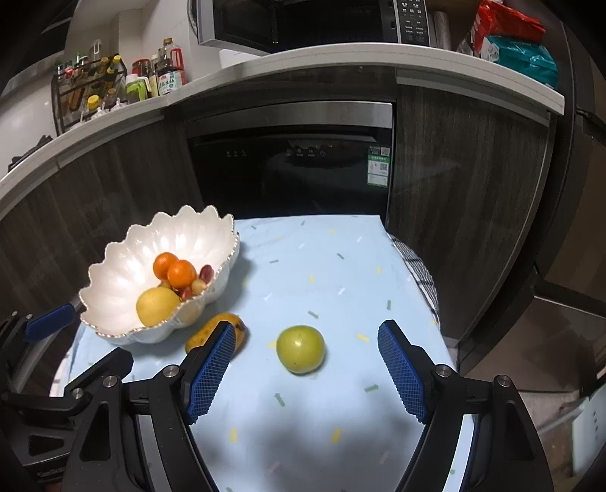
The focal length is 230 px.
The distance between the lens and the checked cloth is 311 mm.
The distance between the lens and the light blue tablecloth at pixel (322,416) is 182 mm.
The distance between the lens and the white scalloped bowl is 317 mm.
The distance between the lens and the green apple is 201 mm.
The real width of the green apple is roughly 47 mm.
